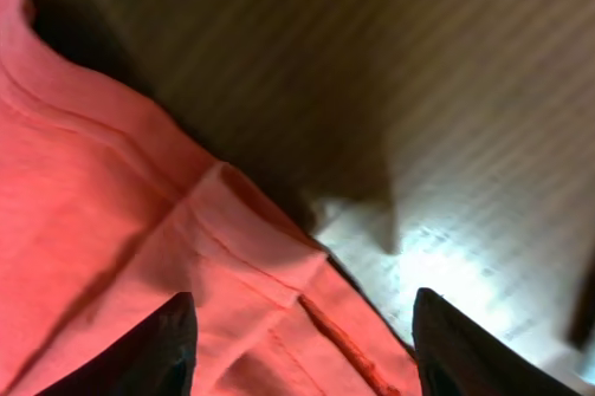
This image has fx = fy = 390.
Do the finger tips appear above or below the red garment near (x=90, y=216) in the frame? Below.
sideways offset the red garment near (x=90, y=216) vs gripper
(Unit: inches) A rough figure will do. Left: 2 inches.
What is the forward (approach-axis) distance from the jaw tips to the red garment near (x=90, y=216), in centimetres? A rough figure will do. 2 centimetres.
